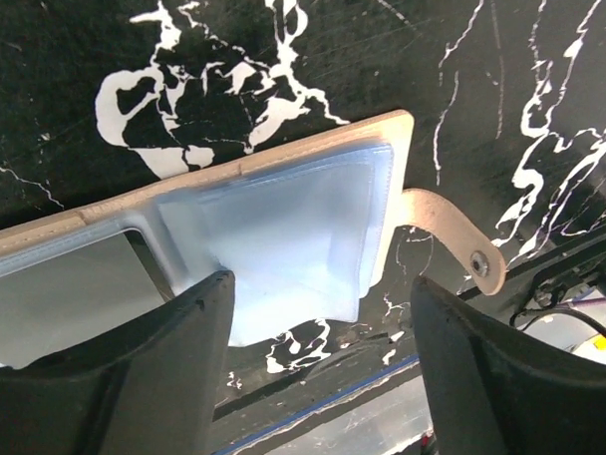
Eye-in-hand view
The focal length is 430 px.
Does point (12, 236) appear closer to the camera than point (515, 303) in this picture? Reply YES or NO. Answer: YES.
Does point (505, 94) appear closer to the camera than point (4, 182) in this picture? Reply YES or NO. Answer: NO.
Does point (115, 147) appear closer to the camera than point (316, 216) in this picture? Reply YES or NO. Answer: YES.
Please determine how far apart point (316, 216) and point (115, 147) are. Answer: 2.6in.
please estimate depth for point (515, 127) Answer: 6.6in.
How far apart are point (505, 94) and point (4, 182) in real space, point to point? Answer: 6.1in.
